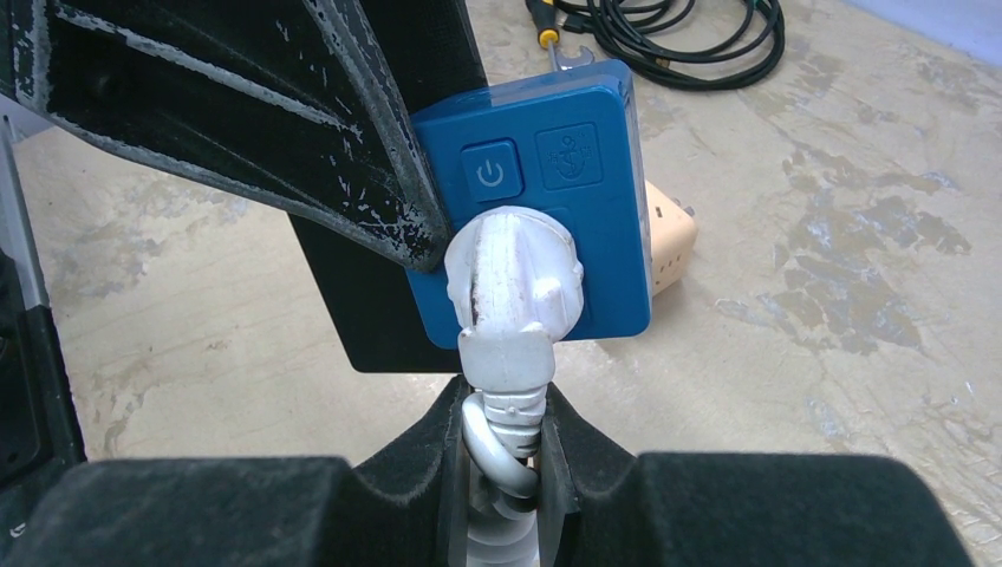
### Determine the physical width of the power button. (Unit: cm) Round it. Leave out the unit.
1

### What depth does the camera see the plug located at (672, 225) at, in cm? Round it. Leave out the unit.
29

### For this image, determine the depth of the blue cube socket. (Unit: cm) Round it. Leave out the unit.
11

### What's the camera depth reading for the power button, in cm? Round it. Leave out the unit.
11

